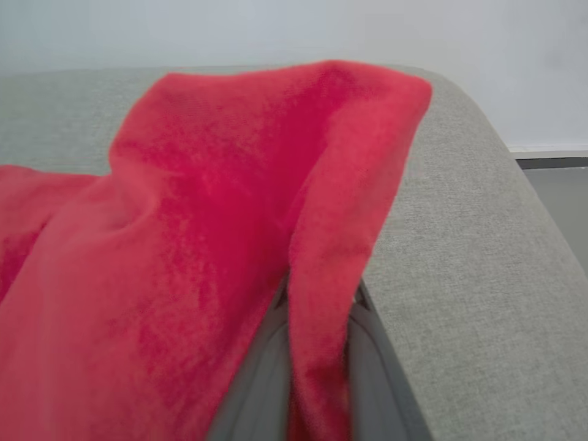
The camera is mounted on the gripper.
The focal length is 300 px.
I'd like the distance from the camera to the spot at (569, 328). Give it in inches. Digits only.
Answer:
6.7
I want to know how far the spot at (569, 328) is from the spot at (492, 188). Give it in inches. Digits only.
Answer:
4.5
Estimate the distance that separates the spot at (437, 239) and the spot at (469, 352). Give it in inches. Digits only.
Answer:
2.8
